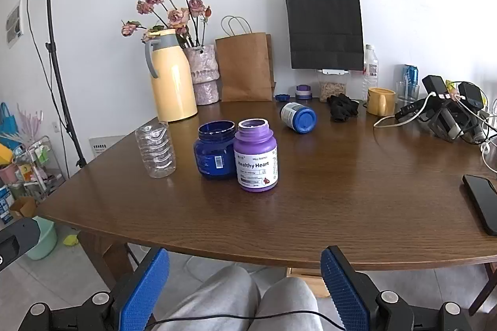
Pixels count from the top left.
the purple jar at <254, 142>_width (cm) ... 6.0
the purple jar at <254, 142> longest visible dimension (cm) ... 10.8
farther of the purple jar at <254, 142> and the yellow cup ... yellow cup
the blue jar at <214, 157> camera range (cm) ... 37.7
